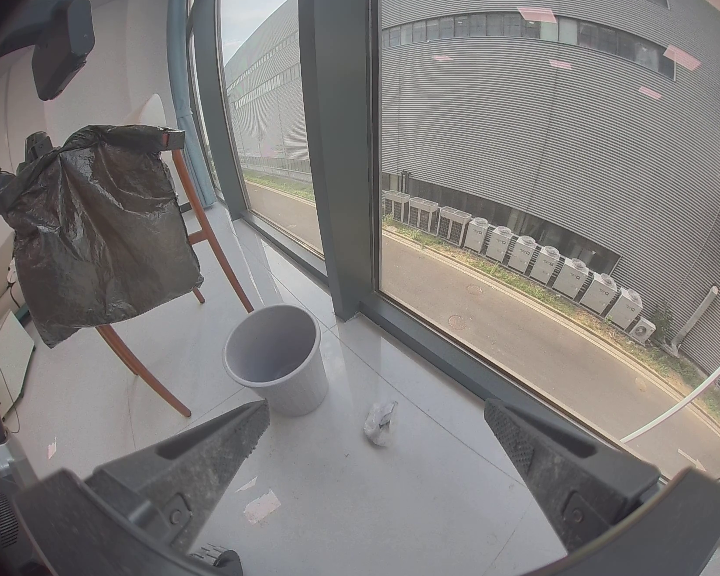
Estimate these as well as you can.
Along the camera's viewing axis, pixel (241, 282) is 1034mm out.
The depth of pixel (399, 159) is 516mm.
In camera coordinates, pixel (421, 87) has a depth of 379mm.
